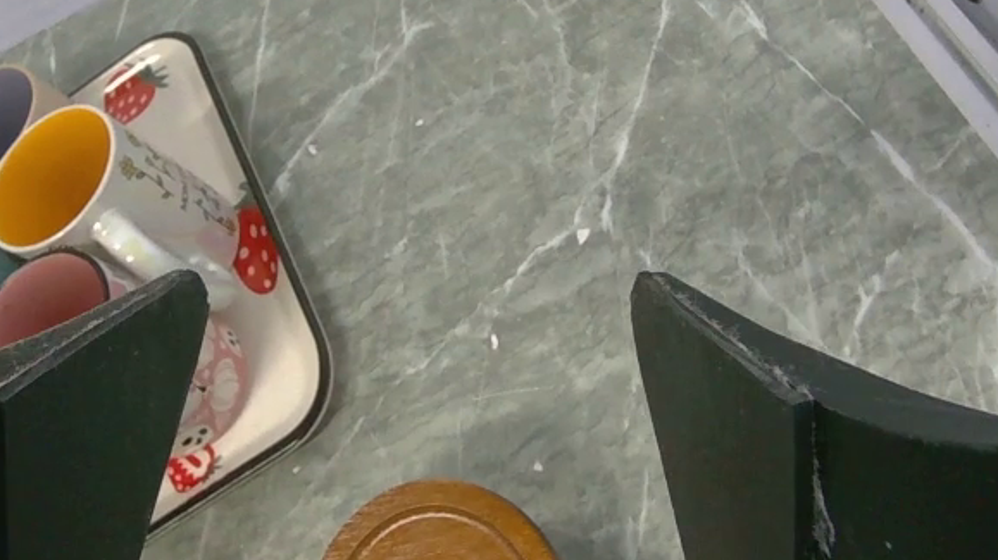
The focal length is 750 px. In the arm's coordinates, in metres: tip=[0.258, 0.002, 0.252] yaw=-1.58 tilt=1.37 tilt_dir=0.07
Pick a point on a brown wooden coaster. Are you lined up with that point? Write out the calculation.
Brown wooden coaster: pixel (438, 547)
Going straight down, the gripper lands at: (618, 458)
Offset right in the image ≈ -0.064 m
Offset up in the image ≈ -0.041 m
Image right, in the arm's axes = (cos(yaw), sin(yaw)) = (cos(-1.58), sin(-1.58)) = (-0.009, -1.000)
Image up, in the arm's axes = (-sin(yaw), cos(yaw)) = (1.000, -0.009)
Move = offset right × image right + offset up × image up = -0.064 × (-0.009, -1.000) + (-0.041) × (1.000, -0.009) = (-0.040, 0.064) m
Goal = tip + move = (0.258, 0.002) + (-0.040, 0.064) = (0.218, 0.066) m
Length of the move = √((-0.040)² + 0.064²) = 0.075 m
Lined up (within 0.02 m)? 0.075 ≥ 0.02, so no
